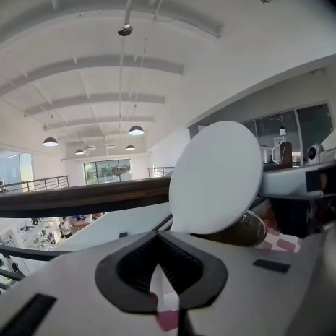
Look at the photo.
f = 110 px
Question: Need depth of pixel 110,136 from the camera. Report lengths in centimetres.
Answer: 551.9 centimetres.

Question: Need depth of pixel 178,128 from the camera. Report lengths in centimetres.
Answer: 344.7 centimetres.

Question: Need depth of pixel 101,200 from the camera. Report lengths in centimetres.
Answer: 24.2 centimetres.

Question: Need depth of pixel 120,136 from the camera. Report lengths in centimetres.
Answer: 569.0 centimetres.

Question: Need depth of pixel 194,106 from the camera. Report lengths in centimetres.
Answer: 256.4 centimetres.

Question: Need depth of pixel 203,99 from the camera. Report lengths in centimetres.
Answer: 221.3 centimetres.

